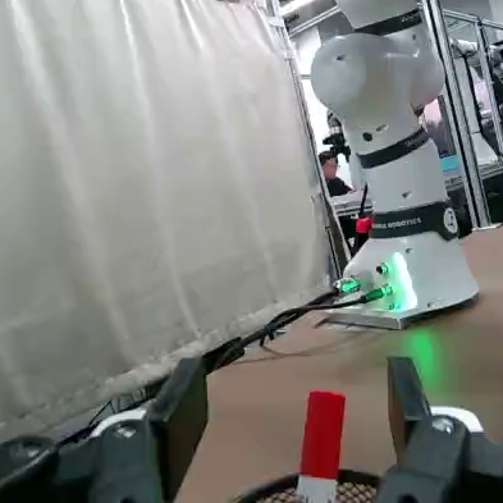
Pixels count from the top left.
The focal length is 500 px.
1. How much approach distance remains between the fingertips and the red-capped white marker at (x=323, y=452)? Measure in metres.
0.015 metres
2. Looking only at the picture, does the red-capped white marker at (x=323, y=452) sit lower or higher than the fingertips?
lower
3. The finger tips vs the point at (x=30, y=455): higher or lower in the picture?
higher
